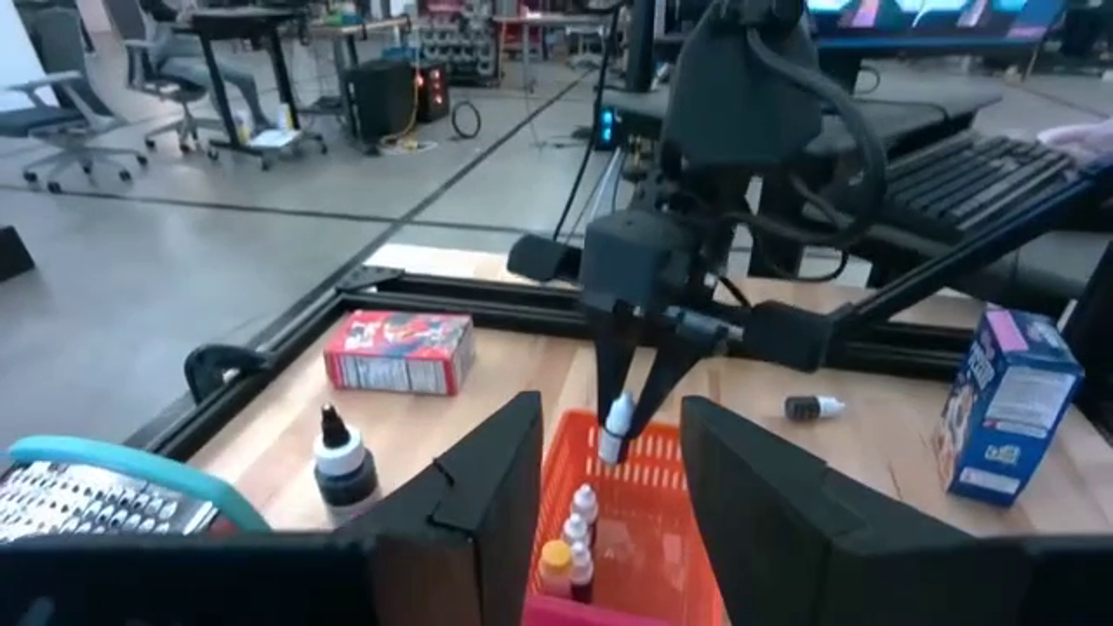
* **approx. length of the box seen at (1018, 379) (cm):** 14
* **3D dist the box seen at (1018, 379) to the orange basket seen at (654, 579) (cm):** 26
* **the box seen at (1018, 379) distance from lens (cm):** 36
